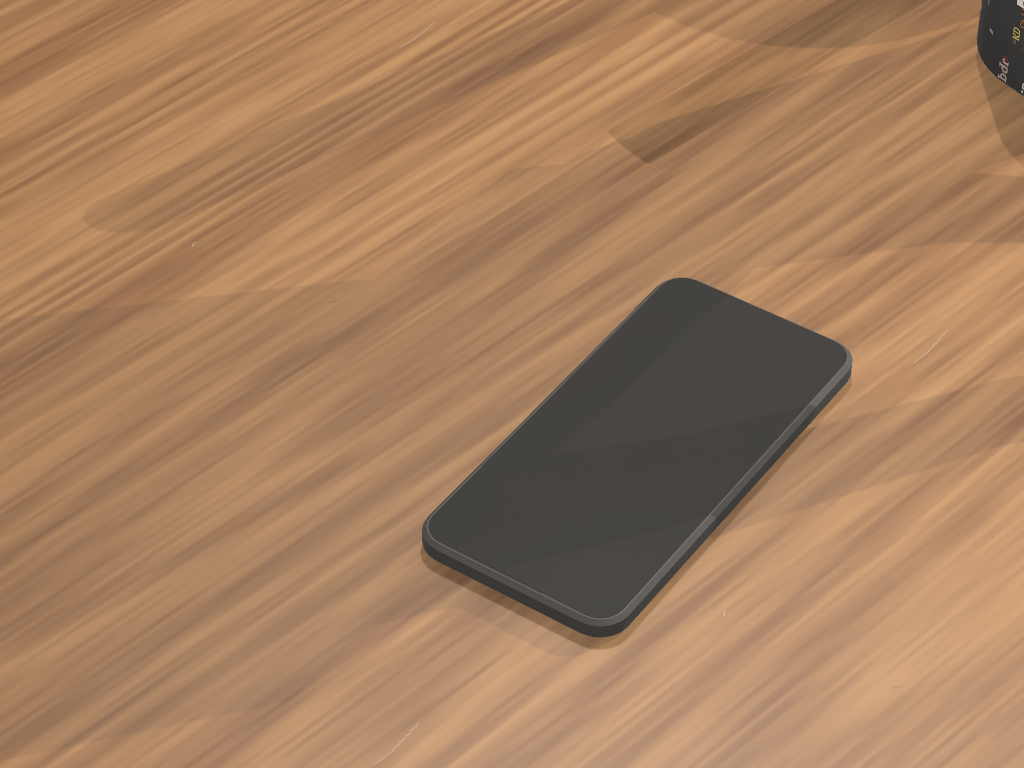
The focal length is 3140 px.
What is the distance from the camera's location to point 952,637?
3.182 ft

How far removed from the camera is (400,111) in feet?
3.81

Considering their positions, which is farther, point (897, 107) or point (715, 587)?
point (897, 107)

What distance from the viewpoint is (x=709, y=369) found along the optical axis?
104.7 cm

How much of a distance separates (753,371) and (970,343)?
0.261 feet

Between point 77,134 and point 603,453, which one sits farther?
point 77,134

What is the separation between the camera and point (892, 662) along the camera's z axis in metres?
0.96

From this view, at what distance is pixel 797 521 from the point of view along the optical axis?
100.7 centimetres

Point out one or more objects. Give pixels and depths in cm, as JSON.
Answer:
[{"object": "phone", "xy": [637, 456], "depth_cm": 101.7}]

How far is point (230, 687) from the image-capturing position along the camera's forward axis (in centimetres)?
95.3

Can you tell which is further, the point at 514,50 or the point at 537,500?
the point at 514,50

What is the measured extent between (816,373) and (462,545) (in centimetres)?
14.2

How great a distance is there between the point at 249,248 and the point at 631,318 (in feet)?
0.46

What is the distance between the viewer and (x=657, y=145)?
1.15 metres

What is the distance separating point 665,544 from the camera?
987mm

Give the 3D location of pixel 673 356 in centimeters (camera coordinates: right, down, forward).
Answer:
(5.4, -0.9, 105.2)

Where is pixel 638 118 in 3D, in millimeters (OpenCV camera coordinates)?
(47, -98, 1160)

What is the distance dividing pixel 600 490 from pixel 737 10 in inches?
10.94
